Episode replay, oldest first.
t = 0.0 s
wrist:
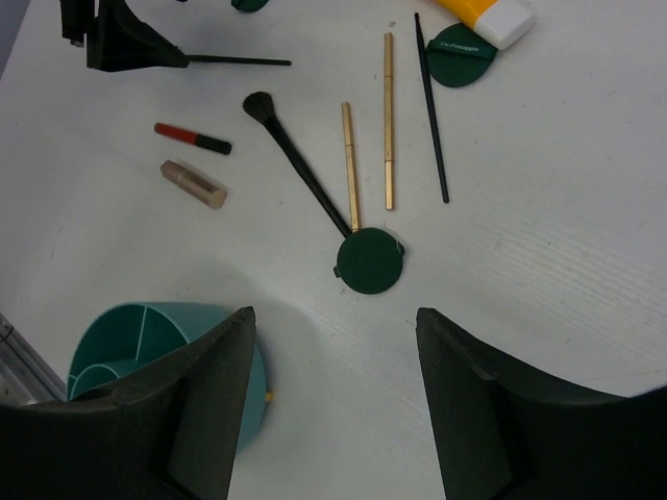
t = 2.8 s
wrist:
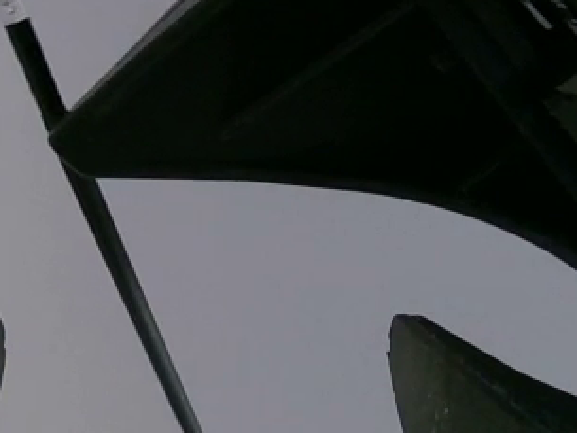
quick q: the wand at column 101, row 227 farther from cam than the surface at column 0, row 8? Yes
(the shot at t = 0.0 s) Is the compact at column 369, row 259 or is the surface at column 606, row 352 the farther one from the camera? compact at column 369, row 259
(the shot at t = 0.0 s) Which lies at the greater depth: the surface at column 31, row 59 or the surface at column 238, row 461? surface at column 31, row 59
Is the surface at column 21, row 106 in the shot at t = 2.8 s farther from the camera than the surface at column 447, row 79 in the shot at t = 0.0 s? Yes
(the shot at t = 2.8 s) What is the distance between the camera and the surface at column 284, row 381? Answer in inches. 19.8
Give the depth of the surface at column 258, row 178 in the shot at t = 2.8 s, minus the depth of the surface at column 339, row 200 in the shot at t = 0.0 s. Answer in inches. -7.8
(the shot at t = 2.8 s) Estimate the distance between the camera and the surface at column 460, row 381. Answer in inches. 4.4
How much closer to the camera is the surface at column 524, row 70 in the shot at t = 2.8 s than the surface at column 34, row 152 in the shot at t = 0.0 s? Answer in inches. 16.4
